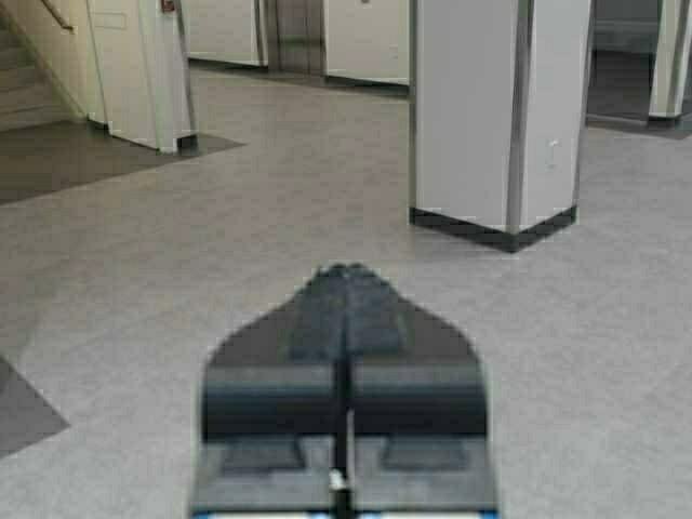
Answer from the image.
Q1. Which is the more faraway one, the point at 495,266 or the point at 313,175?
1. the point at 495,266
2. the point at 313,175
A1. 2.

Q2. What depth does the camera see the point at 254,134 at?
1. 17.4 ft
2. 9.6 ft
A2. 1.

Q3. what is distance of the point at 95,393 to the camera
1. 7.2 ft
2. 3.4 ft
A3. 1.

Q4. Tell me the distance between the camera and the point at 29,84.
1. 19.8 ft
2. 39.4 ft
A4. 1.

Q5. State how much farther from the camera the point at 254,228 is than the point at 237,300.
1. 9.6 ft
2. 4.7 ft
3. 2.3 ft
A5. 3.

